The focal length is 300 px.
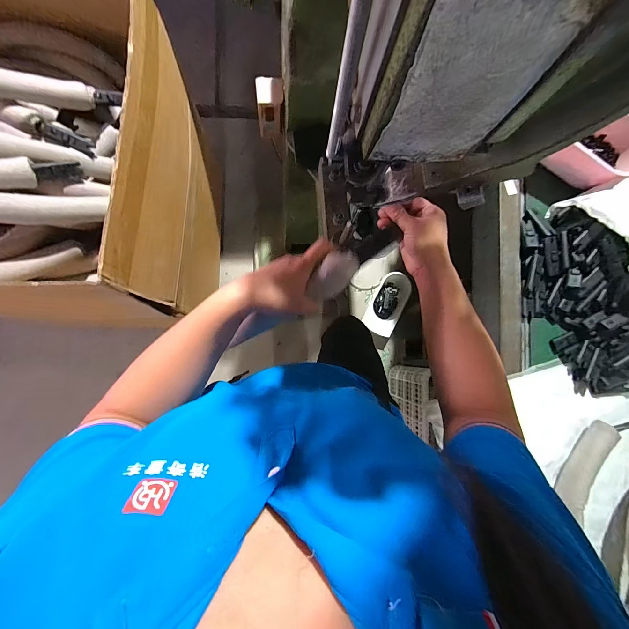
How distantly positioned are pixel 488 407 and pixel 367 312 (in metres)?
1.10

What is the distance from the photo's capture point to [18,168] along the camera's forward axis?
1.721 feet

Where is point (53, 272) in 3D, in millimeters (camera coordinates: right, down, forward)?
(-526, -84, 616)

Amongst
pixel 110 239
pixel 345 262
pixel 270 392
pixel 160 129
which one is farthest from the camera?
pixel 160 129

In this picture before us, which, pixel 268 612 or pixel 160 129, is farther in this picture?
pixel 160 129

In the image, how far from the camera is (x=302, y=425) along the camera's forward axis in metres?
0.26

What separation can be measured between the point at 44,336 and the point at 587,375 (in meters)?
1.84

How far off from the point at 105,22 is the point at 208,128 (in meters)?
0.72

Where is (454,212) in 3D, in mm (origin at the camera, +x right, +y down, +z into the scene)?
(373, -270, 810)

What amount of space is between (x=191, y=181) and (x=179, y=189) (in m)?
0.10

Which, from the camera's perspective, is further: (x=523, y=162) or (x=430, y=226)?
(x=430, y=226)

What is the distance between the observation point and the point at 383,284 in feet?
4.89

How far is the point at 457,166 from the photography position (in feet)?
0.92

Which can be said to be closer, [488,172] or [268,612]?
[268,612]

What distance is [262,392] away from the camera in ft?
1.03

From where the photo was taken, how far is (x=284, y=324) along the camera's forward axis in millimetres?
1411

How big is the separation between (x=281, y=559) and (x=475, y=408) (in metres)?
0.29

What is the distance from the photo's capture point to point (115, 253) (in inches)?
22.16

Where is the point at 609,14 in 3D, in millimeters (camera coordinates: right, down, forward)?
(130, -132, 135)

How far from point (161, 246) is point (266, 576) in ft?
2.35

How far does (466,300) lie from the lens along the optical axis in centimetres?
40.3

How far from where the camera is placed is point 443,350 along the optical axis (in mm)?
402

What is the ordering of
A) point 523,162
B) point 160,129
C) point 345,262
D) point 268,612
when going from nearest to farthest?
1. point 268,612
2. point 523,162
3. point 345,262
4. point 160,129
